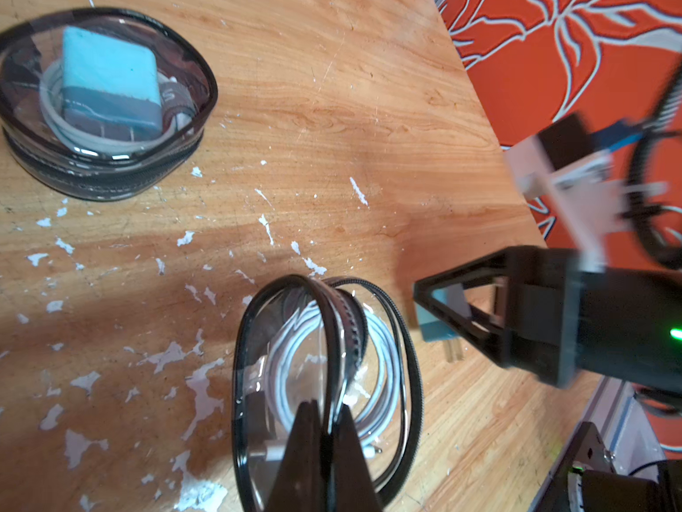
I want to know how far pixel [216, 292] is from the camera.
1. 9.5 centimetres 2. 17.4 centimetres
2
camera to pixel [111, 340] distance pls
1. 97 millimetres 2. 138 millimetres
2
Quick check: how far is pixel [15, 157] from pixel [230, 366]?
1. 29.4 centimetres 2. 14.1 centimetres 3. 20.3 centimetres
2
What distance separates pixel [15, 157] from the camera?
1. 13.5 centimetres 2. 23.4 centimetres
1
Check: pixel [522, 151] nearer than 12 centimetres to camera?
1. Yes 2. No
2
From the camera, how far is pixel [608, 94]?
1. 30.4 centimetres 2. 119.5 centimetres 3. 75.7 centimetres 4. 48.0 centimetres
4
